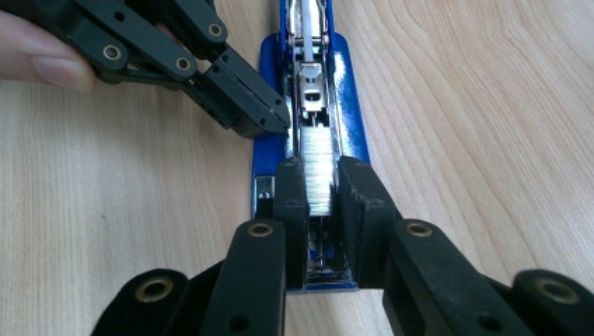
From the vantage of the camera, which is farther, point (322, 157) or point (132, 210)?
point (132, 210)

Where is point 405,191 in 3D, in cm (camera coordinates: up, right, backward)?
(-1.2, 5.4, -15.0)

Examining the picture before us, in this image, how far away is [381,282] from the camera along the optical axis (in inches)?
2.97

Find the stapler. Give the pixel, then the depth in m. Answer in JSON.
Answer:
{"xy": [350, 105], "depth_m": 0.151}

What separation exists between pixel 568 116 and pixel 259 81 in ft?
0.56

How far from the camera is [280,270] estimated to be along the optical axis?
58 millimetres

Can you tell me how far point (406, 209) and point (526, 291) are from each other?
0.09m

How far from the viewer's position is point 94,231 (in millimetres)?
142

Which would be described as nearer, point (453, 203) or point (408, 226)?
point (408, 226)

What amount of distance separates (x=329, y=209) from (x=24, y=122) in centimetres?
17.1

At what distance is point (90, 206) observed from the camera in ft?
0.48

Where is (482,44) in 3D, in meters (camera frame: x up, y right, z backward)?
(0.074, 0.112, -0.181)

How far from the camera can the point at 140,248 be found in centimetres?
14.0

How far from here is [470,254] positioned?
0.14 metres

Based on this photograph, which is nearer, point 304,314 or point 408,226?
point 408,226

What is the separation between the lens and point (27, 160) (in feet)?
0.50

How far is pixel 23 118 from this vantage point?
0.526 feet

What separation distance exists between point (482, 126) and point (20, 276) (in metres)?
0.24
